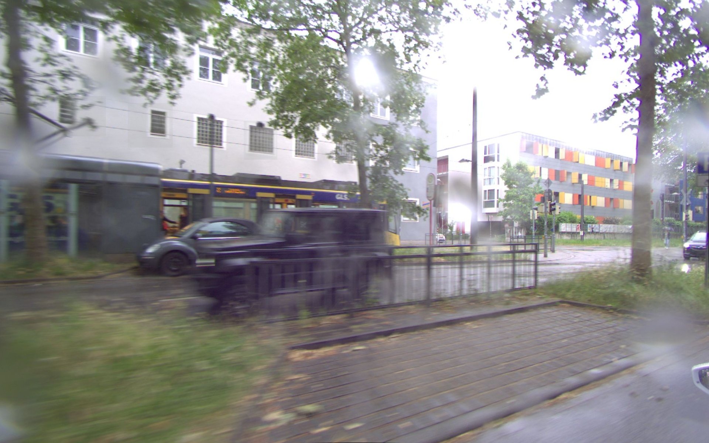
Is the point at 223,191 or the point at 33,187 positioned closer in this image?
the point at 33,187

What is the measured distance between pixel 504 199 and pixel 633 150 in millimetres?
35630

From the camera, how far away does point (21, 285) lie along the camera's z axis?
7922 millimetres

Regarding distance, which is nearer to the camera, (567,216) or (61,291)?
(61,291)

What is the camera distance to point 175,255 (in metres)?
9.36

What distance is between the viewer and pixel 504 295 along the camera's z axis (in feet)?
21.3

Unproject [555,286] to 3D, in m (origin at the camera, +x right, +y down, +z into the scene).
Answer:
(3.82, 1.16, 6.99)

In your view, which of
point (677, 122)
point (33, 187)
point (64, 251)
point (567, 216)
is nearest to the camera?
point (677, 122)

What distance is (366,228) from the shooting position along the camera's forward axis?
657 centimetres

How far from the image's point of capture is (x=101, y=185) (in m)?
10.2

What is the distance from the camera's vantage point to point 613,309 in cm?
614

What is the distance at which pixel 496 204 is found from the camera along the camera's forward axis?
149 feet

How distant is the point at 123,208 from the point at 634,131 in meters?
12.9

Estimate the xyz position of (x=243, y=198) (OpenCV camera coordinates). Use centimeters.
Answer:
(-444, -98, 1425)

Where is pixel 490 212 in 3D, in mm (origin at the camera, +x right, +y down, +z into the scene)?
(14168, -1147, 38591)

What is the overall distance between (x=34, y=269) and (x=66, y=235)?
3698 mm

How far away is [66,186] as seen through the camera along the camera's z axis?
32.1ft

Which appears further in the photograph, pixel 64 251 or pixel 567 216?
pixel 567 216

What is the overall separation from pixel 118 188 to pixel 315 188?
24.7ft

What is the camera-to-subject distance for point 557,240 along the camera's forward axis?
35646mm

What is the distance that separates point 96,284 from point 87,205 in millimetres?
2786

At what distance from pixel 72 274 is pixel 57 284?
0.46 metres

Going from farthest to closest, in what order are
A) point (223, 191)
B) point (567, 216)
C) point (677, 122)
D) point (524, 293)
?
point (567, 216) > point (223, 191) > point (677, 122) > point (524, 293)
